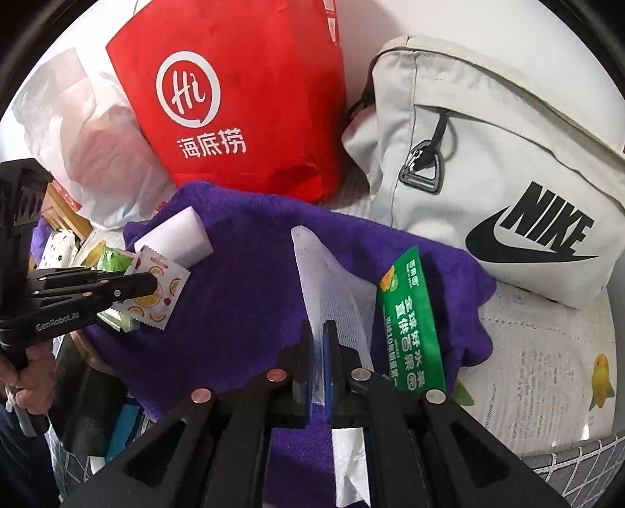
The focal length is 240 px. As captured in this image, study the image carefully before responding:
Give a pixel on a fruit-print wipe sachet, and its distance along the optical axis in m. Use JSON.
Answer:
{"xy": [165, 291], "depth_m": 0.182}

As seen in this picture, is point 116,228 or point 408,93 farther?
point 116,228

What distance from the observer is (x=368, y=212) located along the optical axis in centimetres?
24.8

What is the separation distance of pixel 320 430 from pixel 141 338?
186 millimetres

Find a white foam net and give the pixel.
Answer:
[327,273]

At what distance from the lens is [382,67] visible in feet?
0.450

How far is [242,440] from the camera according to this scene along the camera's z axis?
0.048 m

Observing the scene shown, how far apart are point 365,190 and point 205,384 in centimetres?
25.4

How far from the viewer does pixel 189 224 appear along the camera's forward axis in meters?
0.213

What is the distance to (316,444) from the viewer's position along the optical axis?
12.5 cm

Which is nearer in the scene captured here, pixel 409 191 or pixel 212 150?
pixel 409 191

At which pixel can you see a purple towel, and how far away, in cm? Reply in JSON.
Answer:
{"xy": [242, 273], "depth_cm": 21.5}

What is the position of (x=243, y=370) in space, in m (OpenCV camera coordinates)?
(-0.056, 0.079, 0.163)

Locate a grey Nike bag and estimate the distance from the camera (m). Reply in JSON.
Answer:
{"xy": [487, 156], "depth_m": 0.121}

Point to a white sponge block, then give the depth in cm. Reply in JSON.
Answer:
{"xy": [175, 234], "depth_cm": 20.8}

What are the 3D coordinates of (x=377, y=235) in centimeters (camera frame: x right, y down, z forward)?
(4.8, -2.4, 18.6)

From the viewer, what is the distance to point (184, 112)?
17.3 cm

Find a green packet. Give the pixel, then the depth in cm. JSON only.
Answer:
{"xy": [409, 324], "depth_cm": 13.9}

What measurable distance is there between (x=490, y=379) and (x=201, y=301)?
0.842 ft

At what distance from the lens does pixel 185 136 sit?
20.1 centimetres

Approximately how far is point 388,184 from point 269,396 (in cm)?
16.8

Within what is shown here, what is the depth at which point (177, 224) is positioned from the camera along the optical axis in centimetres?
21.1

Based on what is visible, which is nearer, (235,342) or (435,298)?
(435,298)
